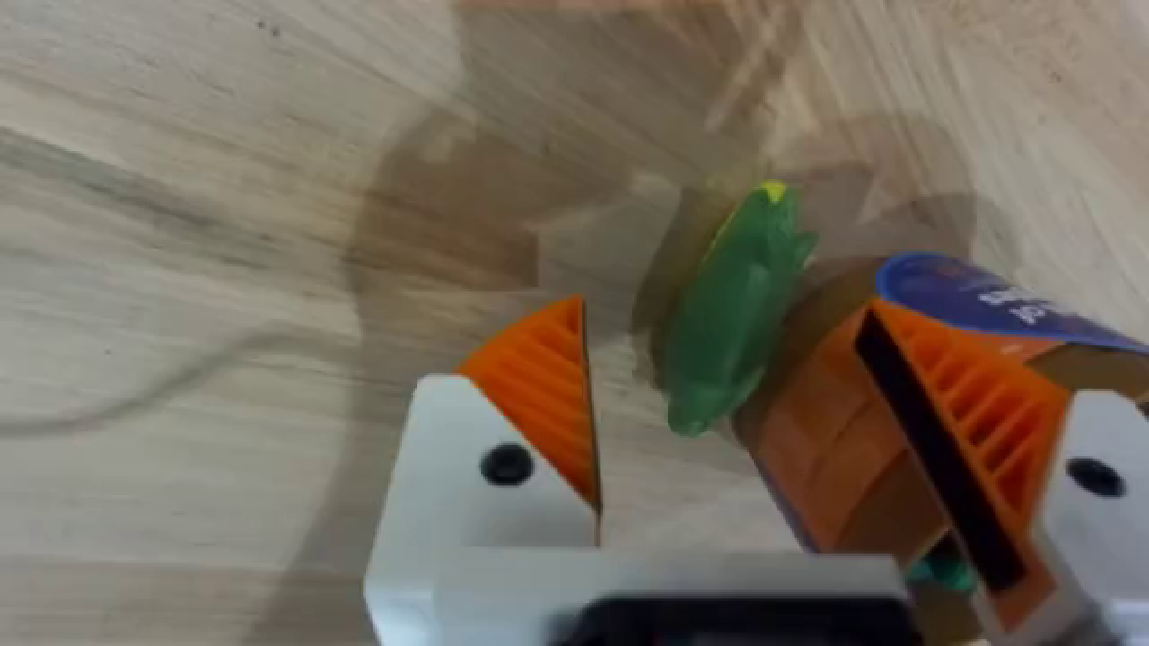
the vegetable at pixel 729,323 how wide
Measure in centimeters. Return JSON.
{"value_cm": 3.7}
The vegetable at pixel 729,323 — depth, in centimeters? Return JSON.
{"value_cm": 21.5}
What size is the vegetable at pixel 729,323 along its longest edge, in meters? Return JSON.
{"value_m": 0.093}
